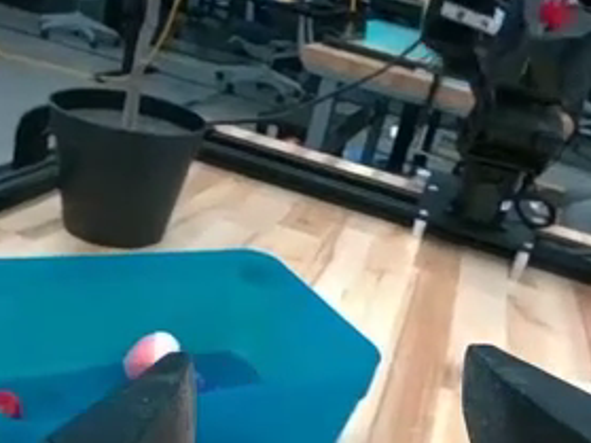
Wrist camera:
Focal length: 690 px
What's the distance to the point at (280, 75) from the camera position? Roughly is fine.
487 cm
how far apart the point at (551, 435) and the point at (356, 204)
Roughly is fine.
69 cm
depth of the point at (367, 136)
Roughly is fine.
331 cm
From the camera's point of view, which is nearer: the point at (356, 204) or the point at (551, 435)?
the point at (551, 435)
